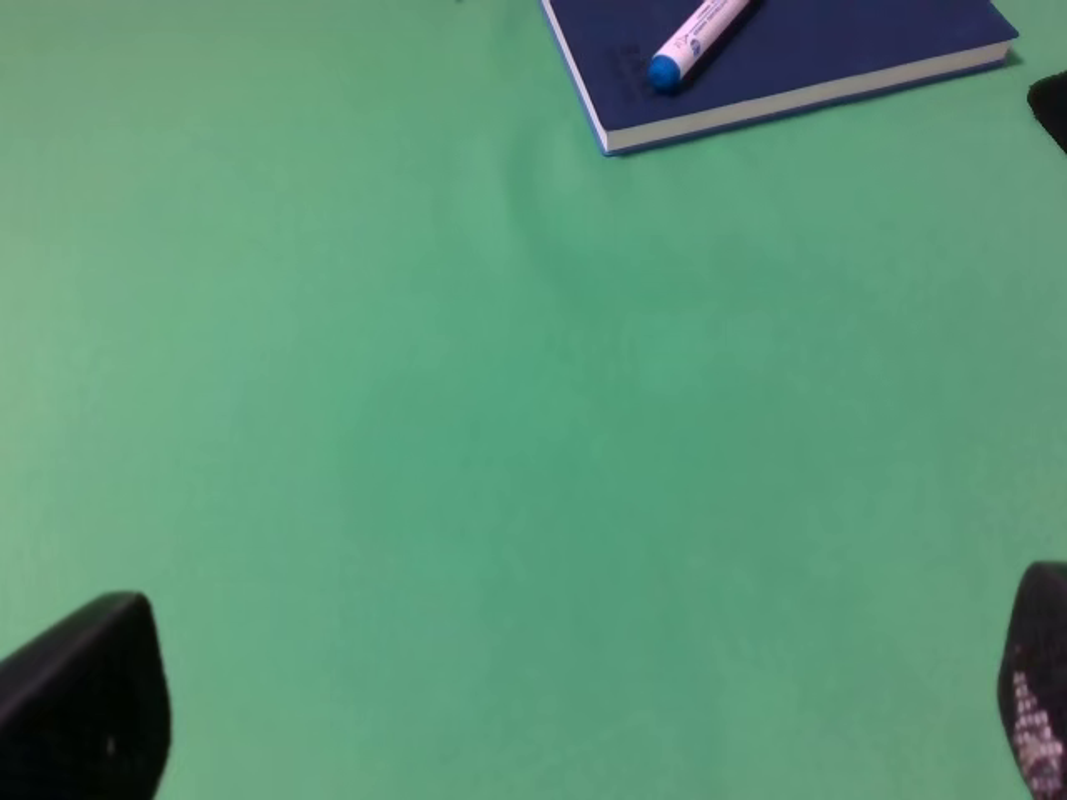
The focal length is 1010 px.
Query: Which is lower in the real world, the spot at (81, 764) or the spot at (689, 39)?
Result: The spot at (689, 39).
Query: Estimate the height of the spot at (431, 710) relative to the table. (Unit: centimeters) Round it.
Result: 0 cm.
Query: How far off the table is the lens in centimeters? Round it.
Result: 35 cm.
